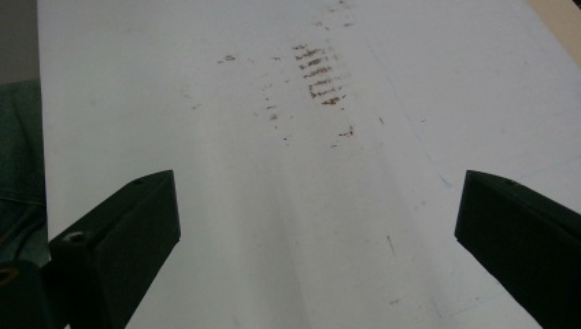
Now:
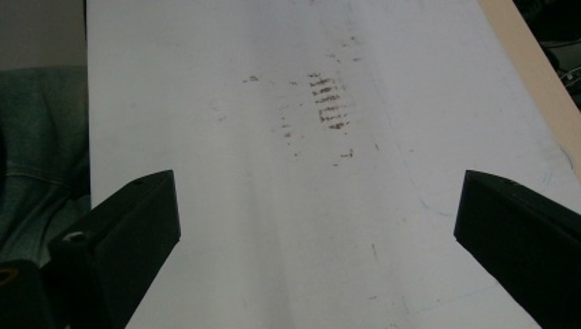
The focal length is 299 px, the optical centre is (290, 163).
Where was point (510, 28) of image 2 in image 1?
out of view
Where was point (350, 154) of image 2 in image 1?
[350, 132]
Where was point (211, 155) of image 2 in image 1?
[186, 150]
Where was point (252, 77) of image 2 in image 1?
[228, 56]
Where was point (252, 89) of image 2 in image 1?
[229, 70]
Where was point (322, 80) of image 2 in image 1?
[310, 51]
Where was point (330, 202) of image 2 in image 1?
[332, 190]
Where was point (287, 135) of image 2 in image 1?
[273, 117]
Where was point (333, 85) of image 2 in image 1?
[323, 56]
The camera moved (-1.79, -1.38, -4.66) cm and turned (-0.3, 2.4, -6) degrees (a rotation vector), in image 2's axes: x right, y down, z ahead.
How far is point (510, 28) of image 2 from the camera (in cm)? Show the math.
Same point in image 1: out of view, so can't triangulate
Depth by eye ~ 41.3 cm
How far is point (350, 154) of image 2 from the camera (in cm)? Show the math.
Same point in image 1: (350, 132)
Lens distortion: small
With the camera's turn undone = (350, 132) rotated by (0.3, -2.4, 6) degrees = (340, 136)
Disparity in y = 136 - 154 = -18 px
Pixels from centre = 136 - 163 = -27 px
Depth = (focal length * move down - pixels from centre * move ahead) / disparity = (299 * (-1.38) - (-27) * (-4.66)) / (-18) = (-412.62 - 125.82) / (-18) = -538.44 / (-18) = 29.9 cm
